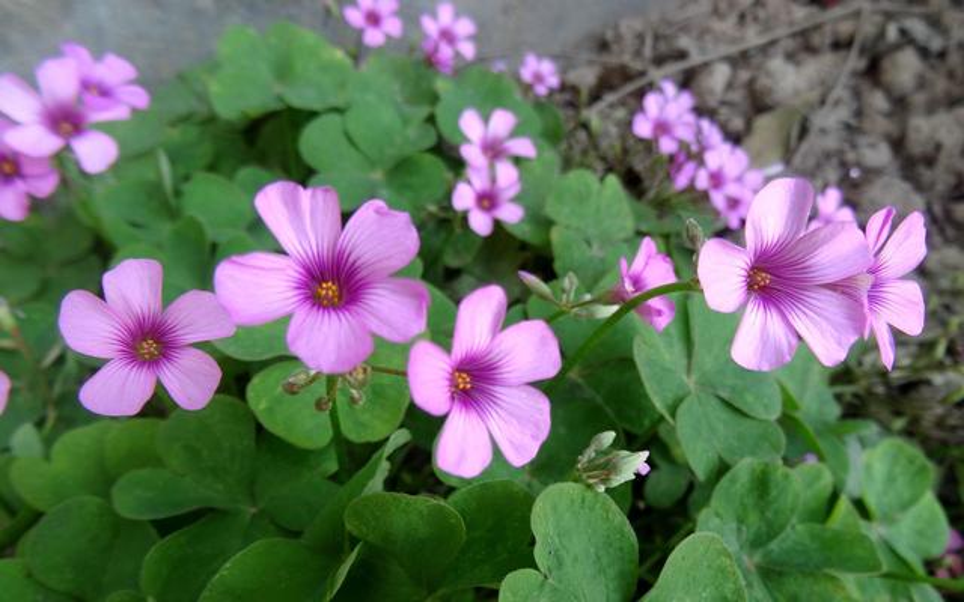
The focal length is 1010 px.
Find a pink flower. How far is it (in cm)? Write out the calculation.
Location: (327, 277)
Edges: (223, 261), (427, 307)
Span in the image = √((427 - 223)² + (307 - 261)²) = 209 px
True span ≈ 1.8 cm
Depth = focal length × true span / span in the image = 1010 × 1.8 / 209 = 8.7 cm
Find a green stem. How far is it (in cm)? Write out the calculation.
Location: (615, 321)
Edges: (547, 387), (695, 282)
Span in the image = √((695 - 547)² + (387 - 282)²) = 181 px
True span ≈ 1.9 cm
Depth = focal length × true span / span in the image = 1010 × 1.9 / 181 = 10.6 cm
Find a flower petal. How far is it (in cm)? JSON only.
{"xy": [826, 255], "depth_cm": 9.3}
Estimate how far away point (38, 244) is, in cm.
14.6
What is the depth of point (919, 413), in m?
0.161
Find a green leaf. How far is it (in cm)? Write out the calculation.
Location: (821, 551)
Edges: (762, 550), (875, 553)
Span in the image = √((875 - 762)² + (553 - 550)²) = 113 px
True span ≈ 1.3 cm
Depth = focal length × true span / span in the image = 1010 × 1.3 / 113 = 11.6 cm
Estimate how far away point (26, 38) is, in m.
0.143
